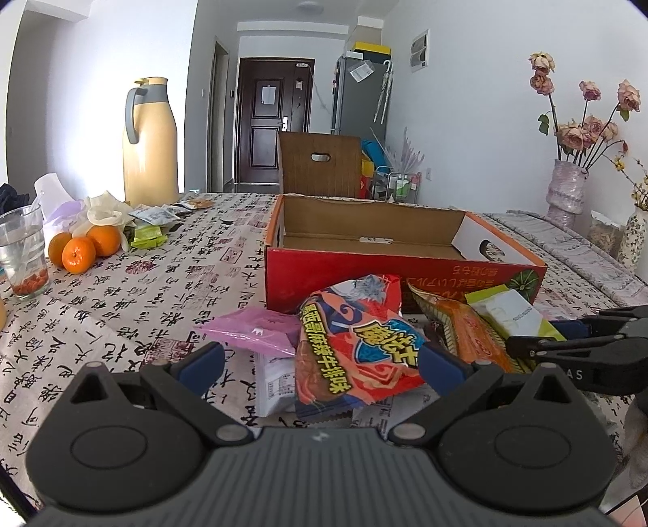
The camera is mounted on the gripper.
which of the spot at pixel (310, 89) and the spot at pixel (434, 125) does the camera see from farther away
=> Of the spot at pixel (310, 89) and the spot at pixel (434, 125), the one sitting further away is the spot at pixel (310, 89).
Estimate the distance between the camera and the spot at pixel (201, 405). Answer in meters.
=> The spot at pixel (201, 405) has a depth from the camera of 0.07 metres.
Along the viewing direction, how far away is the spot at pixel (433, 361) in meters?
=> From the viewpoint of this photo, the spot at pixel (433, 361) is 0.12 metres away.
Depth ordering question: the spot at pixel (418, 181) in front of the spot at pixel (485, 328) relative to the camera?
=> No.
